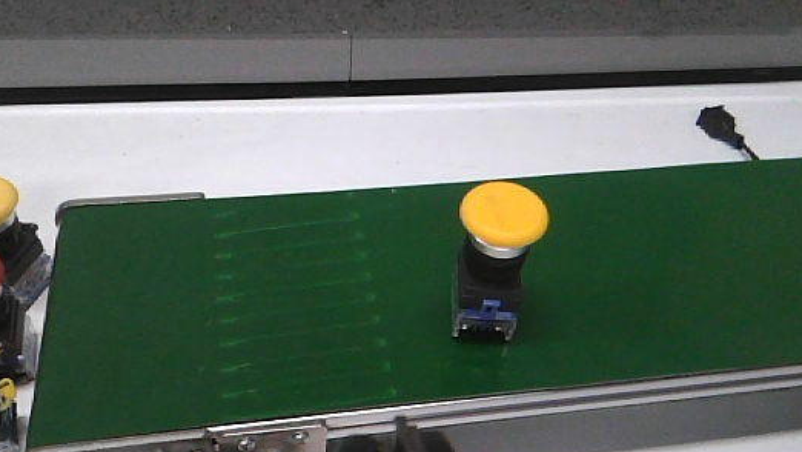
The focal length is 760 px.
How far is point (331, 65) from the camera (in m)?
0.60
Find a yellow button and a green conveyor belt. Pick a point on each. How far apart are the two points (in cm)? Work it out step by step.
Yellow button: at (503, 212), depth: about 33.0 cm
Green conveyor belt: at (274, 306), depth: about 38.5 cm
Difference across the image: about 11.5 cm
Depth difference = 38.5 - 33.0 = 5.5 cm
Total distance = sqrt(difference across the image^2 + depth difference^2) = sqrt(11.5^2 + 5.5^2) = 12.7 cm
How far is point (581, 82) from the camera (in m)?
0.64
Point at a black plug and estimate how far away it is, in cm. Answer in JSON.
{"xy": [718, 122], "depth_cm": 61.4}
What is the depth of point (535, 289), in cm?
40.3
